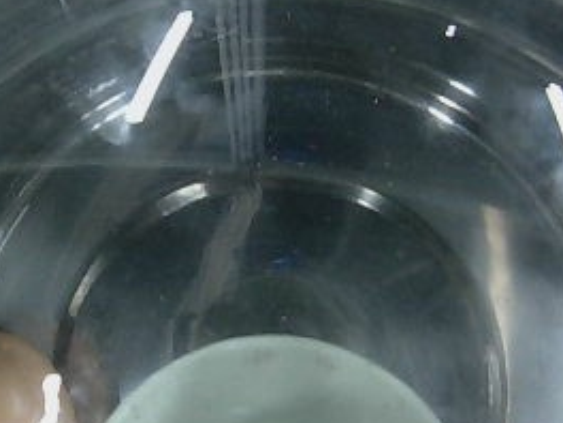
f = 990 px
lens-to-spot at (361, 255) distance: 29 cm
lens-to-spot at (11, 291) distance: 26 cm
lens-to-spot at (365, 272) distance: 29 cm
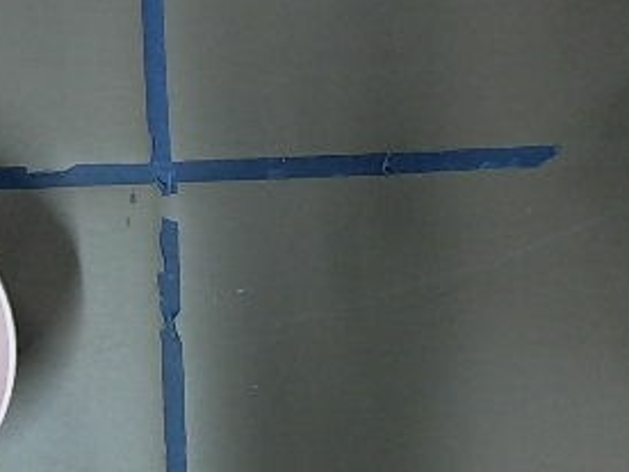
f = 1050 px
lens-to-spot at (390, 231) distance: 50 cm
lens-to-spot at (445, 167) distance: 50 cm
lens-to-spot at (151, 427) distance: 49 cm
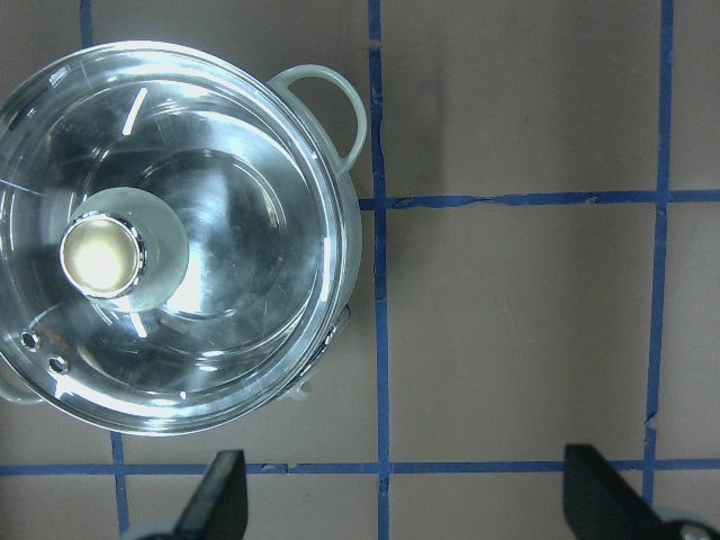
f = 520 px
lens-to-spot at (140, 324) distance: 39 cm
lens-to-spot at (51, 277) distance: 36 cm
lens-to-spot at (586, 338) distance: 45 cm
